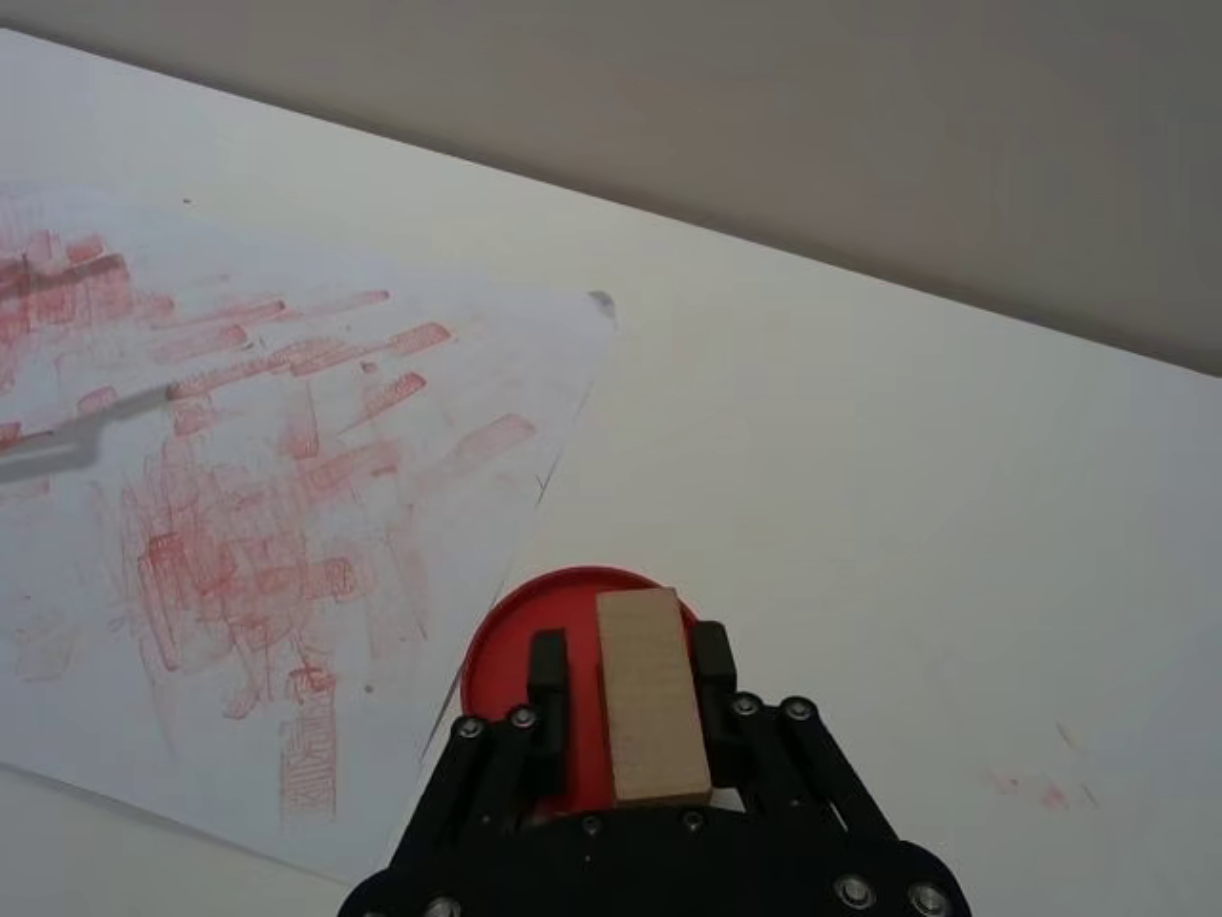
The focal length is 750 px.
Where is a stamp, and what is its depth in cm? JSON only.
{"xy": [648, 705], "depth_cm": 15.4}
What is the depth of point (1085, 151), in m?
0.247
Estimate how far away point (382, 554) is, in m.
0.220
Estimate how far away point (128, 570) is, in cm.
21.1
